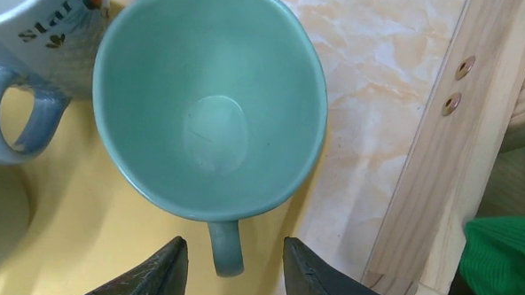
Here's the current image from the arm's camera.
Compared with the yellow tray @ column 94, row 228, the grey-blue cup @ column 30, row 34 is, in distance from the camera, closer.
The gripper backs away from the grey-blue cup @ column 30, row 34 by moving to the right.
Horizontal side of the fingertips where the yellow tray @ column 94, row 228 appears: left
